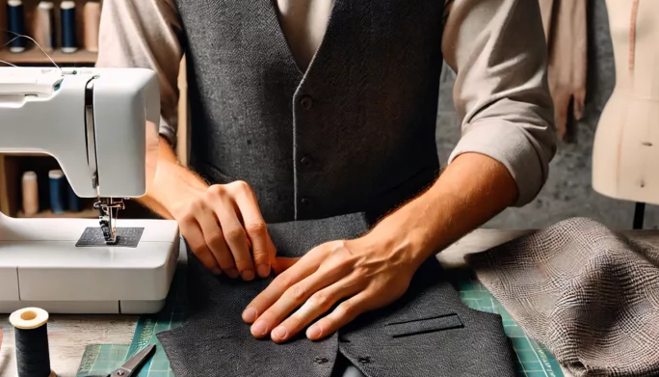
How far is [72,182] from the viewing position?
134cm

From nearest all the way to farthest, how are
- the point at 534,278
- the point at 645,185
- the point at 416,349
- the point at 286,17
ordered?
the point at 416,349, the point at 534,278, the point at 286,17, the point at 645,185

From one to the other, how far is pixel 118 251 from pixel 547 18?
2546 mm

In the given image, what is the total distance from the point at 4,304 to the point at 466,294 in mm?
748

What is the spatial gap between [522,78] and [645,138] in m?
1.09

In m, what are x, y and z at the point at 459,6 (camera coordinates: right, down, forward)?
(0.24, -0.34, 1.72)

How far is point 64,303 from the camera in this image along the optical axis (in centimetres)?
139

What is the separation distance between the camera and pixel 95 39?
3.70 metres

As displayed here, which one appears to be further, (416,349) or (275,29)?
(275,29)

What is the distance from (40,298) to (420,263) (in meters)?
0.60

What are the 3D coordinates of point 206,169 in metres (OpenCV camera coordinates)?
(-0.27, -0.04, 2.00)

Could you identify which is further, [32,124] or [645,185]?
[645,185]

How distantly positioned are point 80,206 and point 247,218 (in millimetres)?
2606

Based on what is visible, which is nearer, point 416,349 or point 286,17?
point 416,349

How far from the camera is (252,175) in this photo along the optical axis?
6.30 ft

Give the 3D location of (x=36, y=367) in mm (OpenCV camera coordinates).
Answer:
(-389, 238, 1178)

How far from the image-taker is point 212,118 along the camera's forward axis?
6.25 ft

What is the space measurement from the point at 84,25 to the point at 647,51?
2.25 metres

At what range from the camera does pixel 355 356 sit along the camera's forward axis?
1.23 m

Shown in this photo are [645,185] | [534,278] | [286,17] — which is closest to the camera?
[534,278]

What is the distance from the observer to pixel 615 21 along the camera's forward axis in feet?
8.86

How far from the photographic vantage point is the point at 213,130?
1.92 metres

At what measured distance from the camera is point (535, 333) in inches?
53.0
